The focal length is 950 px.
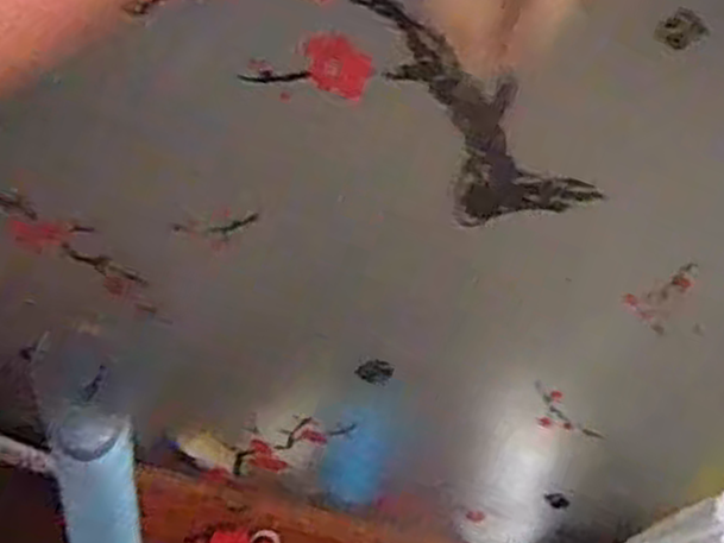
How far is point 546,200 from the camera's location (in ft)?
1.32

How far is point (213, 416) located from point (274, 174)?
16.5 cm

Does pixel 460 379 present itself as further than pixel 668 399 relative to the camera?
Yes

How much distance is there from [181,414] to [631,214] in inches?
12.57

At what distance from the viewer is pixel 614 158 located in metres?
0.54

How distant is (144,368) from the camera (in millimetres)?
641

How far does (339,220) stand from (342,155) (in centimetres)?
4.3

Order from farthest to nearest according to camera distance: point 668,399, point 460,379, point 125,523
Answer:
point 460,379 → point 668,399 → point 125,523

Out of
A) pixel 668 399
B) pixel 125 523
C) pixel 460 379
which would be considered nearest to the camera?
pixel 125 523

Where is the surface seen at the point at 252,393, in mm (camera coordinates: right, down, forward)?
(-71, 82, 636)

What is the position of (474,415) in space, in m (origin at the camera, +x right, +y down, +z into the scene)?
(0.074, 0.094, 0.612)

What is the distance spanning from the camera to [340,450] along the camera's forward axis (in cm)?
62.4

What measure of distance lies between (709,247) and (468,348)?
0.16 meters

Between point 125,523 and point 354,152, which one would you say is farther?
point 354,152

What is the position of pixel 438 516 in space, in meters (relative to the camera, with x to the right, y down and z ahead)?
(0.051, 0.160, 0.616)

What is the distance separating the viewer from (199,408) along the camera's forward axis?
638mm

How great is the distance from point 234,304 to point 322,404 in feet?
0.29

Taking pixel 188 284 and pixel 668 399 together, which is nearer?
pixel 668 399

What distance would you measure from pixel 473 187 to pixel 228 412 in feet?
0.96

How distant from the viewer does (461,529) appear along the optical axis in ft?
1.97

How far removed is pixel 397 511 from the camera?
62.4cm

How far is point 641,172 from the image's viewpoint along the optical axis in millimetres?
539

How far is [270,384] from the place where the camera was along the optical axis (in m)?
0.64
